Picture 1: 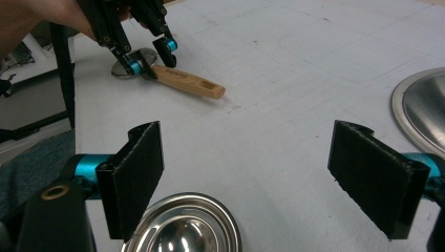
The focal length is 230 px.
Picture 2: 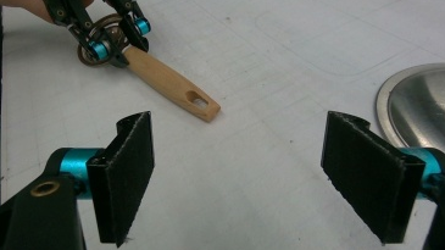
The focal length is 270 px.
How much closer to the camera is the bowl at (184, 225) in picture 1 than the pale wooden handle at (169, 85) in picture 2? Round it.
8 centimetres
